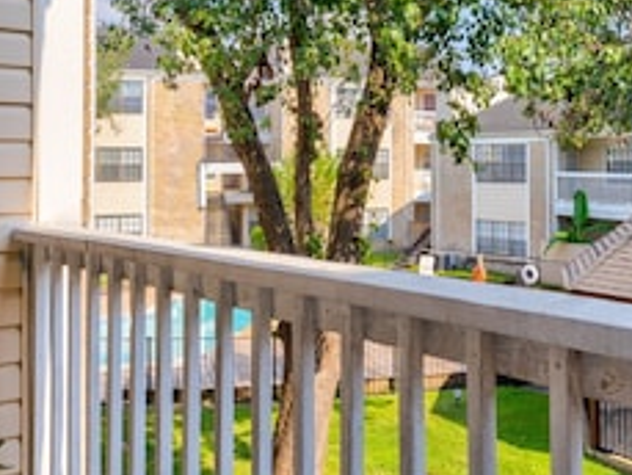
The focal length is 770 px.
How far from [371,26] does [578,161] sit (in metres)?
15.1

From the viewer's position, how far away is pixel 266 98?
170 inches

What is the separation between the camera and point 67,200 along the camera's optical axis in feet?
9.21

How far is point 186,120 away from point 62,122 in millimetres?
15300

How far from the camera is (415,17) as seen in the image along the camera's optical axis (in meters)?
3.53

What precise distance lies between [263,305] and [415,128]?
21.5 meters

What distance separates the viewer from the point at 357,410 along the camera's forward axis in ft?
4.29

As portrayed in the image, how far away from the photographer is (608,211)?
16.6m

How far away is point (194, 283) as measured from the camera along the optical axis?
1734 mm

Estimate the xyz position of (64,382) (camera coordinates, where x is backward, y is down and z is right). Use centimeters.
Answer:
(-244, 41, -71)

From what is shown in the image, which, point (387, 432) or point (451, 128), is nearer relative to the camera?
point (451, 128)

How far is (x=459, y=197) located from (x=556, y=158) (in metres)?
3.16

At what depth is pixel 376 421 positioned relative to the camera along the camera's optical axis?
8.09 meters

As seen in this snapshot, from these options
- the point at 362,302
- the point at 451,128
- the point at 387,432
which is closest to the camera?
the point at 362,302

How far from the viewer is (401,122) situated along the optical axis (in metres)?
21.5

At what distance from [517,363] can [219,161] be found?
18083 mm

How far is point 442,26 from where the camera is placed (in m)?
3.84

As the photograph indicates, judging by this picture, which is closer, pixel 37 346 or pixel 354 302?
pixel 354 302

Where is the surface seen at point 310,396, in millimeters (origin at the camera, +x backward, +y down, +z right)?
(-1419, 273, 2)

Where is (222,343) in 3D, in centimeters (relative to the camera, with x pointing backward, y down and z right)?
(-163, 21, -18)

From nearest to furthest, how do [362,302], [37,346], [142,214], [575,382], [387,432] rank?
[575,382]
[362,302]
[37,346]
[387,432]
[142,214]

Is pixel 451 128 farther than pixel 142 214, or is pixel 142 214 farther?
pixel 142 214

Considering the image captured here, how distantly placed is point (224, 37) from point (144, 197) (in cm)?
1409
